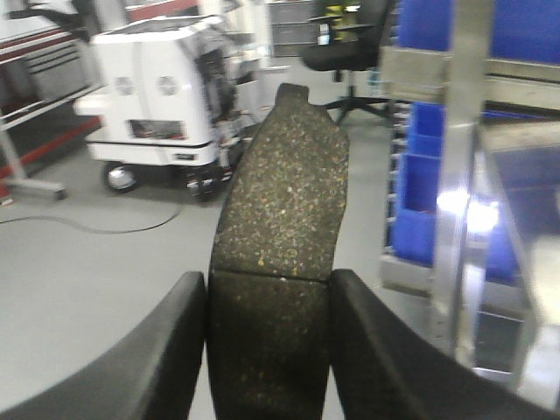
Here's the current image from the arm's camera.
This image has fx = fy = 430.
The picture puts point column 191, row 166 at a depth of 7.2 ft.
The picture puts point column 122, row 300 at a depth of 5.4 ft.
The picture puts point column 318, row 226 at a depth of 0.4 ft.
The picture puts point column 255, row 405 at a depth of 0.4 ft.
